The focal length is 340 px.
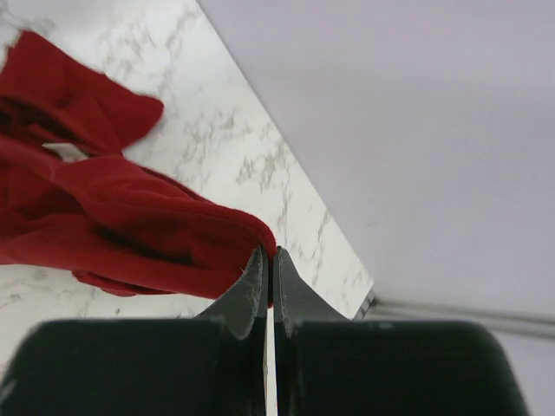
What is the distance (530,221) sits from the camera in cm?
44.7

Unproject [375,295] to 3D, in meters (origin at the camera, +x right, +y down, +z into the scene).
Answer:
(0.224, 0.193, 0.758)

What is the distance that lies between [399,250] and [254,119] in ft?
1.171

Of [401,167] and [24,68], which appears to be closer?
[24,68]

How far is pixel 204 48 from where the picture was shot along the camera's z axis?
545mm

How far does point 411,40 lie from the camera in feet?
1.304

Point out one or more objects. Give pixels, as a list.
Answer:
- red cloth (130, 230)

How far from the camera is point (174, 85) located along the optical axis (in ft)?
1.656

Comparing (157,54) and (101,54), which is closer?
(101,54)

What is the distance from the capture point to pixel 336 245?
2.218 ft

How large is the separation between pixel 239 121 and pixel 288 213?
181 millimetres

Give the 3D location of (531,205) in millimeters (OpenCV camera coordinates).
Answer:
(330, -4, 434)

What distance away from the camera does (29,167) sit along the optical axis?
0.319 metres

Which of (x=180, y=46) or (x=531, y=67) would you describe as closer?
(x=531, y=67)

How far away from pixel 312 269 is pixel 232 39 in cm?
42.1

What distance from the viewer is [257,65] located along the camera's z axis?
0.557 metres

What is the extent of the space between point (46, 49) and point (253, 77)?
29.9cm

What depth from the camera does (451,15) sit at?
0.359 metres
